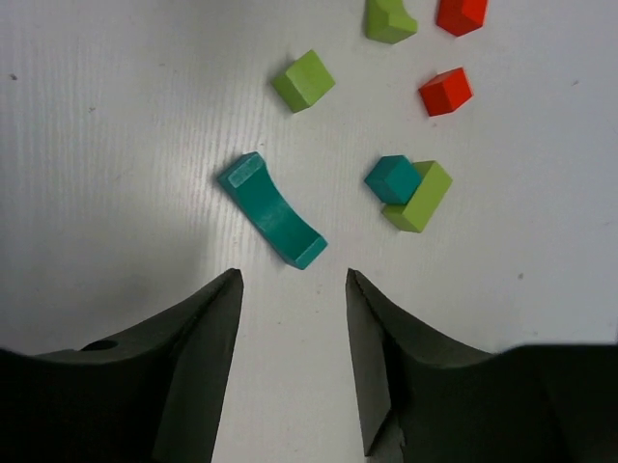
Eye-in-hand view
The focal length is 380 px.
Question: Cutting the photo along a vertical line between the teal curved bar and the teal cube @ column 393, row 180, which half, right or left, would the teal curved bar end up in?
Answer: left

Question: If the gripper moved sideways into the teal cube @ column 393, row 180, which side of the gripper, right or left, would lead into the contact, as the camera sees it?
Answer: right

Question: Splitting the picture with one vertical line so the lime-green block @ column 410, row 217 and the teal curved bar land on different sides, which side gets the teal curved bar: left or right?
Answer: left

